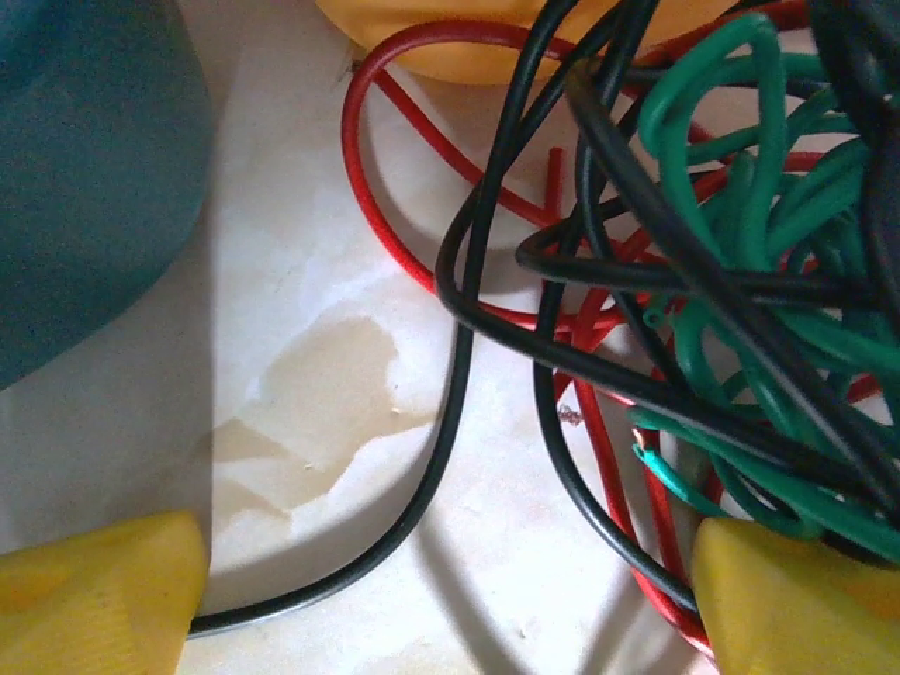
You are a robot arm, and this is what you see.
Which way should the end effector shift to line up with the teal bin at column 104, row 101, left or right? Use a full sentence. To grasp the teal bin at column 104, row 101, the jaws have to slide left.
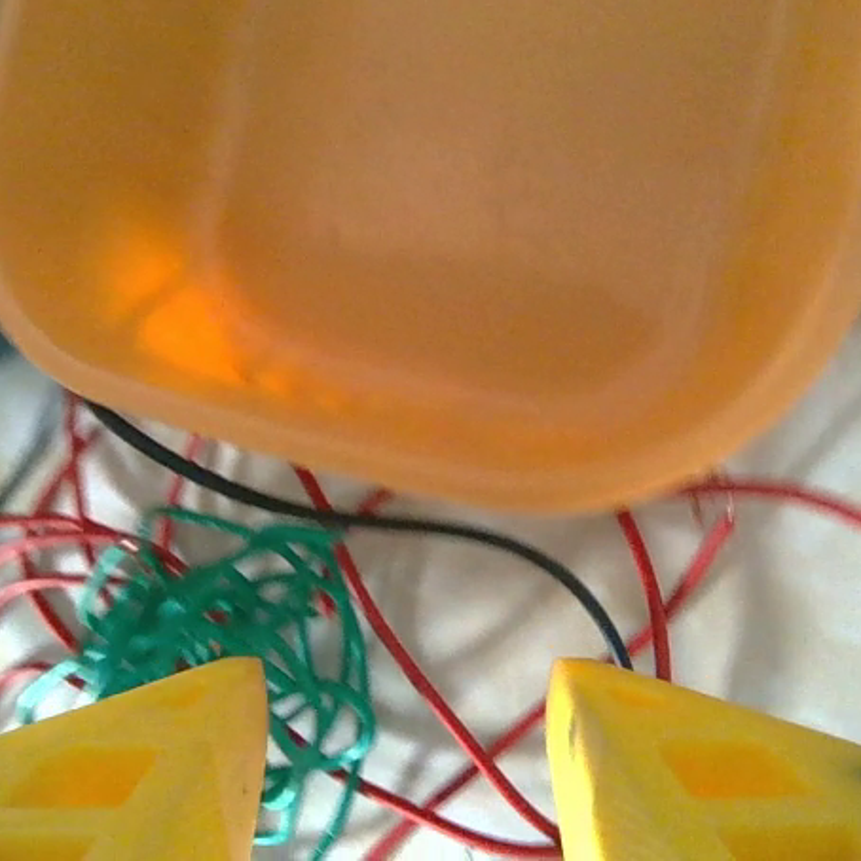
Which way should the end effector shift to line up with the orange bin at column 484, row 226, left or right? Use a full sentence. To grasp the orange bin at column 484, row 226, the jaws have to slide right.
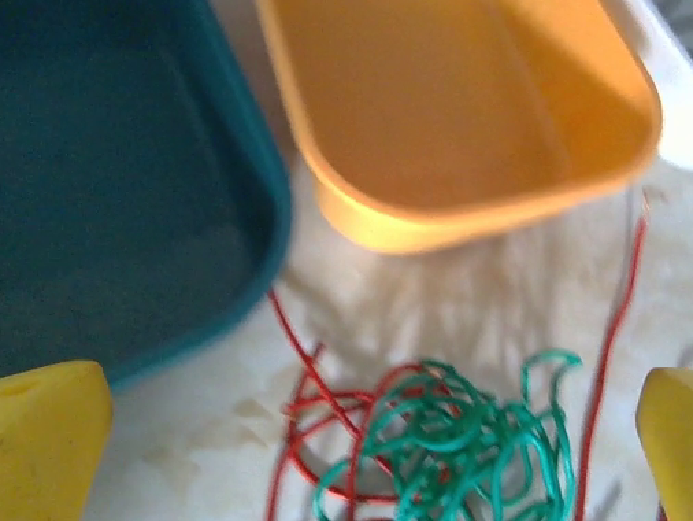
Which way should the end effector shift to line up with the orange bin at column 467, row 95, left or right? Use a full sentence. To grasp the orange bin at column 467, row 95, the jaws have to slide right.
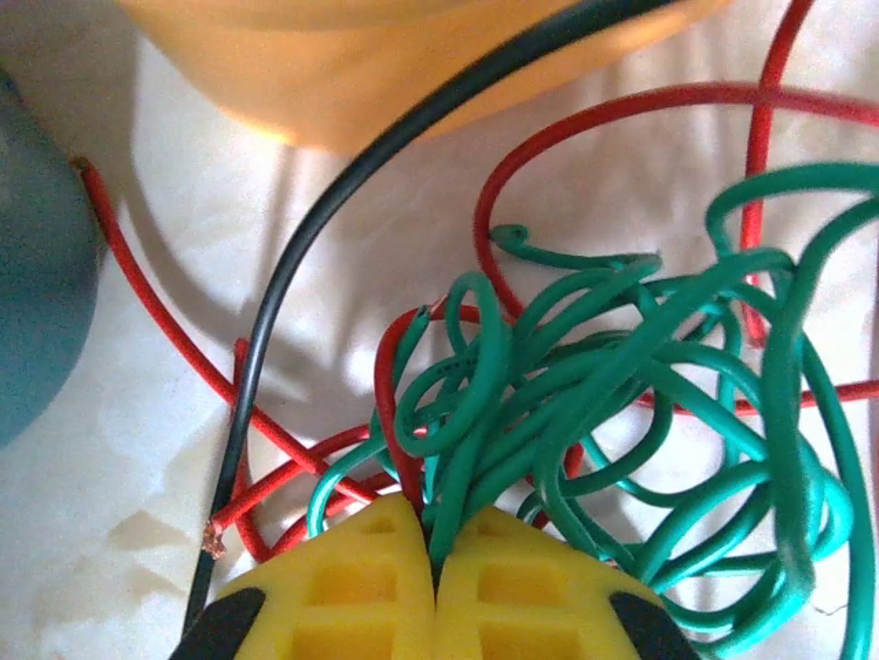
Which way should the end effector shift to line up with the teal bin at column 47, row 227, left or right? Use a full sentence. To grasp the teal bin at column 47, row 227, the jaws have to slide left.
